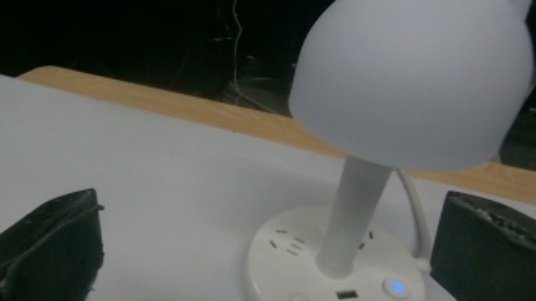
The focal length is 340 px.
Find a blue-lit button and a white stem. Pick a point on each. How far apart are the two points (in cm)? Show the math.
Blue-lit button: at (396, 287), depth ~ 21.3 cm
White stem: at (366, 175), depth ~ 16.8 cm
Offset across the image ~ 7.9 cm
Depth offset = 21.3 - 16.8 = 4.5 cm
Distance = sqrt(offset across the image**2 + depth offset**2) = sqrt(7.9**2 + 4.5**2) = 9.1 cm
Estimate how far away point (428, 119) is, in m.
0.113
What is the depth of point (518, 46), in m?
0.111
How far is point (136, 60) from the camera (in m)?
1.324
